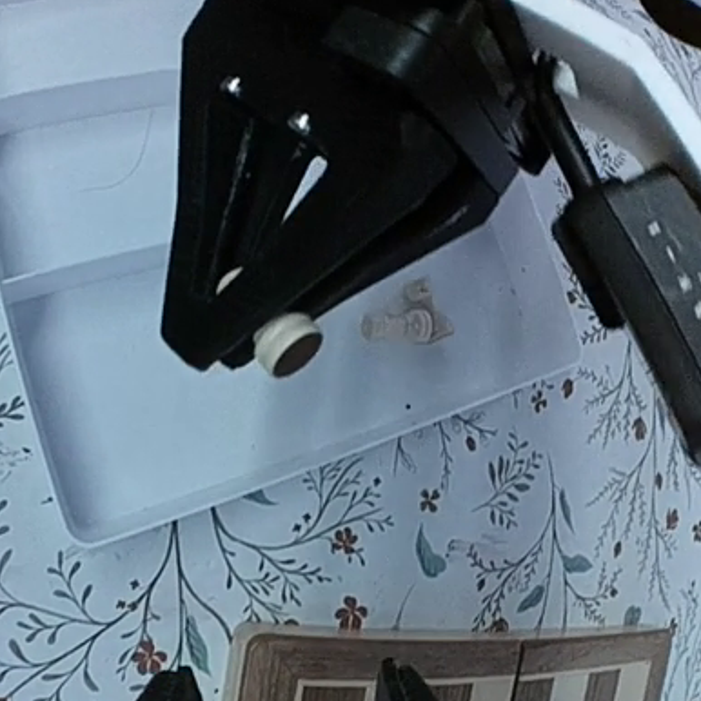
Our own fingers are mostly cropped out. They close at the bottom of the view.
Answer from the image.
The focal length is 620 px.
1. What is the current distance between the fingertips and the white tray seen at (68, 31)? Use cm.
Around 30.1 centimeters, I'd say.
